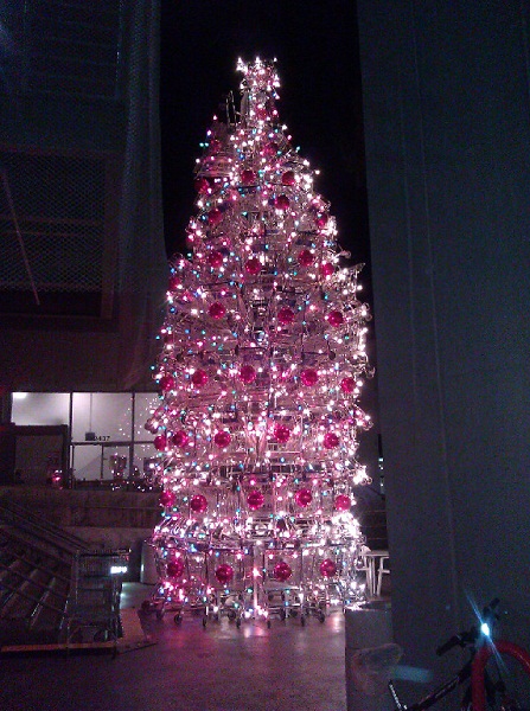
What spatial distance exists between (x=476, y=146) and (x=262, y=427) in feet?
16.4

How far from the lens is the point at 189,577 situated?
8195 millimetres

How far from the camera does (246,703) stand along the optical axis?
4.55 m

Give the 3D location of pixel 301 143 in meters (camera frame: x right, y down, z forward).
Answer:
(0.63, -3.62, 11.27)

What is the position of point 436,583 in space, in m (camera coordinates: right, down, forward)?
(1.00, 1.32, 3.83)

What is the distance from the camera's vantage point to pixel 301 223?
30.2 ft

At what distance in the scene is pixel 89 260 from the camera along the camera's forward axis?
841 centimetres

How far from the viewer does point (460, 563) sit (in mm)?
3715

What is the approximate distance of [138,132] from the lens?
4797 mm

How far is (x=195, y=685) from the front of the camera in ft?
16.4

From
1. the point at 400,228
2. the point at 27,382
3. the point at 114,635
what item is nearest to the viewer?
the point at 400,228

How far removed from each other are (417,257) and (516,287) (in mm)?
715

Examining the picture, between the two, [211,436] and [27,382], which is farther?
[27,382]

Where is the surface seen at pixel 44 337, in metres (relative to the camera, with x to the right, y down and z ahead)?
(-5.44, -0.45, 16.28)

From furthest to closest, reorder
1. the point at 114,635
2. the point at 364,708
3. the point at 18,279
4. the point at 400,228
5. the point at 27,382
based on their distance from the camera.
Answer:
the point at 27,382 → the point at 18,279 → the point at 114,635 → the point at 400,228 → the point at 364,708

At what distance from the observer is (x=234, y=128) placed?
31.0 feet

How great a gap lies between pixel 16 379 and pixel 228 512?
9997 millimetres

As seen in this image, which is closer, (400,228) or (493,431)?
(493,431)

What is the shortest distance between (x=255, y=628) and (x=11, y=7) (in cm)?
615

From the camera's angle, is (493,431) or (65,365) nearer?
(493,431)

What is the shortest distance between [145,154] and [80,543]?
5.80 m

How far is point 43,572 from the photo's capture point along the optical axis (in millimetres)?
8734

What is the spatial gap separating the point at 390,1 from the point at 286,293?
4344mm
